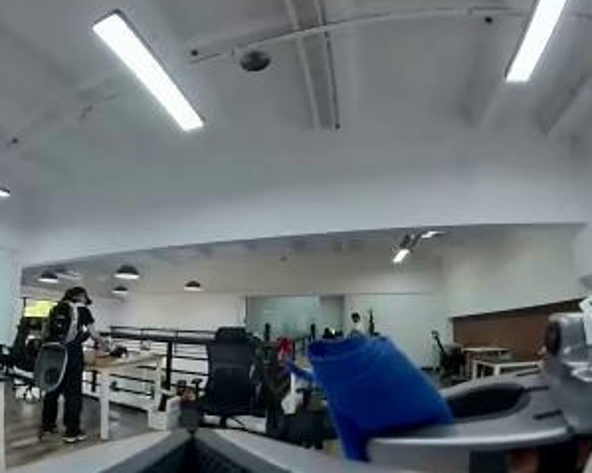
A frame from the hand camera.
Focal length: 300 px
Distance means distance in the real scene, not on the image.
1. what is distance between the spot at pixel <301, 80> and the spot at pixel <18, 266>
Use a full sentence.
The spot at pixel <301, 80> and the spot at pixel <18, 266> sit about 5.65 m from each other.
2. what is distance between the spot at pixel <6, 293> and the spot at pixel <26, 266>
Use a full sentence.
The spot at pixel <6, 293> and the spot at pixel <26, 266> sit about 0.66 m from each other.
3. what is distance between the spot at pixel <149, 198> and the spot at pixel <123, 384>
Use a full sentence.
The spot at pixel <149, 198> and the spot at pixel <123, 384> sit about 2.70 m from each other.
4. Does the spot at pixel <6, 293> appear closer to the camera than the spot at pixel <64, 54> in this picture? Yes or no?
No
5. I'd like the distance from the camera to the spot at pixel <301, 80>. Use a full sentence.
The spot at pixel <301, 80> sits 3.19 m from the camera.
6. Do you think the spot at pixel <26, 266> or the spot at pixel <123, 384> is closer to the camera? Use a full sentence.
Depth-wise, of the spot at pixel <26, 266> and the spot at pixel <123, 384>, the nearer is the spot at pixel <123, 384>.
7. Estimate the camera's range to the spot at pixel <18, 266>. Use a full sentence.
The depth of the spot at pixel <18, 266> is 3.97 m.
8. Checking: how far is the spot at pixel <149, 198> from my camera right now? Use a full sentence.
Along the camera's viewing axis, the spot at pixel <149, 198> is 3.85 m out.
